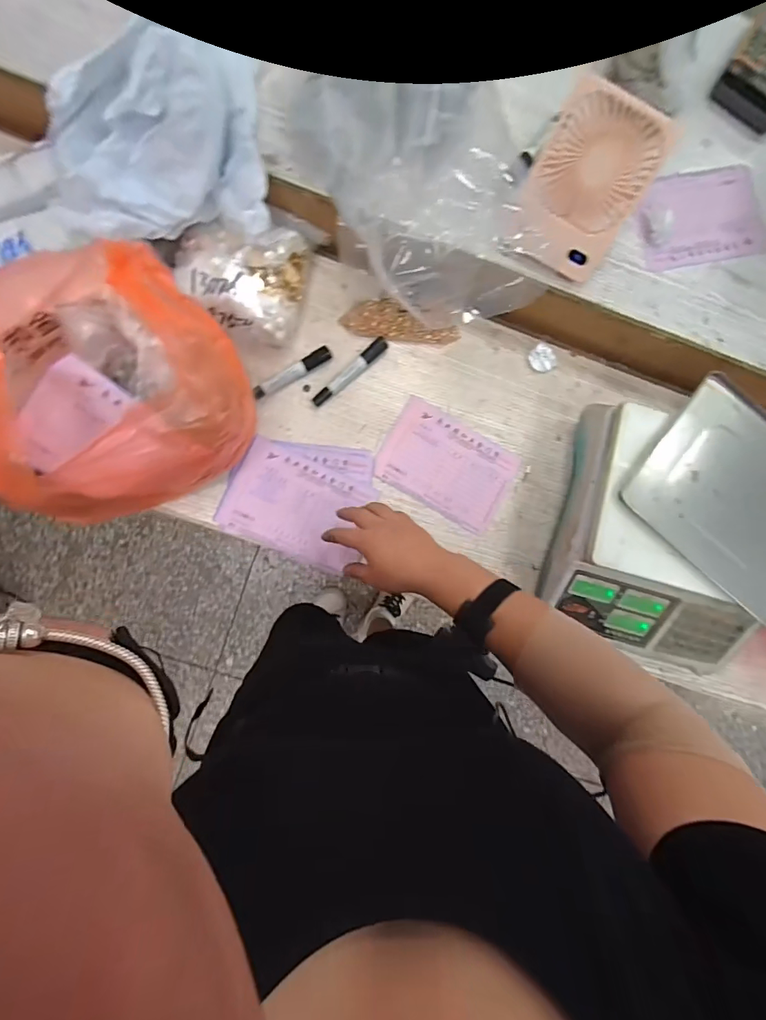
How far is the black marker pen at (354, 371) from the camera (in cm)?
65.1
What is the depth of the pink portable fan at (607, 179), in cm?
53.8
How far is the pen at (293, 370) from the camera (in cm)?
64.1
